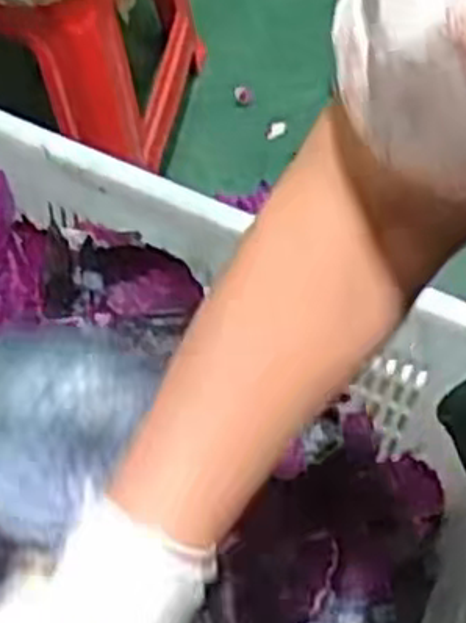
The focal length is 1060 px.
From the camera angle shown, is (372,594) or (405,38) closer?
(405,38)

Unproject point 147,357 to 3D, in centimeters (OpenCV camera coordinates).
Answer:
(-6.7, 3.6, 83.2)

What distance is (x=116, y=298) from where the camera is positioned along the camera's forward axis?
90.9 cm

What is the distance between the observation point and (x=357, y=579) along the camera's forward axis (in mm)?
917

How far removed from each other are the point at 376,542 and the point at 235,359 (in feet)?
1.86

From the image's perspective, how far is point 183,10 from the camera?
135.3 cm

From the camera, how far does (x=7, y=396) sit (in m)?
0.51

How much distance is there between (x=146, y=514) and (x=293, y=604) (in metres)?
0.52

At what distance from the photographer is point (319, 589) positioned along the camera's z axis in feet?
2.99

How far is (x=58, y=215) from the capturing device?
3.055ft

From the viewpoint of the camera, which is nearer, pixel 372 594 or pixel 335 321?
pixel 335 321

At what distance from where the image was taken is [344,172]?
367 millimetres

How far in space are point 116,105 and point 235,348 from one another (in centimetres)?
85.2

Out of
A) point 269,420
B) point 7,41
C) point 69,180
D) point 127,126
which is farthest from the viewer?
point 127,126

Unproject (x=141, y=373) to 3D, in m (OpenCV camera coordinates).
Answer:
(-0.045, 0.030, 0.520)

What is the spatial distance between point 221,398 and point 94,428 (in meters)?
0.12

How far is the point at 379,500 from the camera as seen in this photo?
3.085ft

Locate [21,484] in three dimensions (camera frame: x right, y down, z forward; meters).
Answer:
(-0.102, 0.083, 0.511)

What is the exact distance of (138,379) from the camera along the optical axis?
52.1 cm

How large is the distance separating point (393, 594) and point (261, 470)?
0.54 meters

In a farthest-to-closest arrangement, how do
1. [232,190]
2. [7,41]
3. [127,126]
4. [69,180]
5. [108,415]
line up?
[232,190]
[127,126]
[7,41]
[69,180]
[108,415]

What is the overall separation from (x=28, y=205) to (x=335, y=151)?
600 millimetres

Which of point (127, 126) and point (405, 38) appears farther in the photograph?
point (127, 126)
